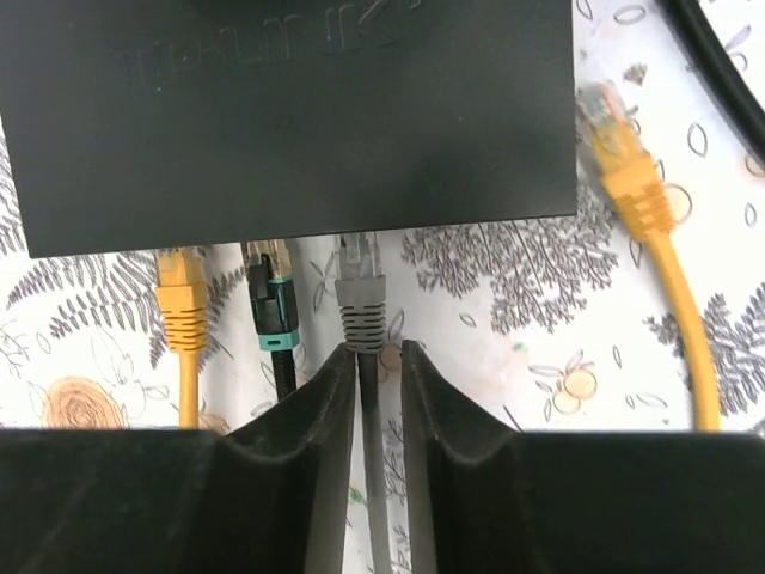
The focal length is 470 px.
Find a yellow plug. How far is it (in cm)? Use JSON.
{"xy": [630, 178], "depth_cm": 12.3}
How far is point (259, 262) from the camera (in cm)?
13.6
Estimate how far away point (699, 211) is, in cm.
13.2
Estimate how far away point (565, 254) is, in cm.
14.1
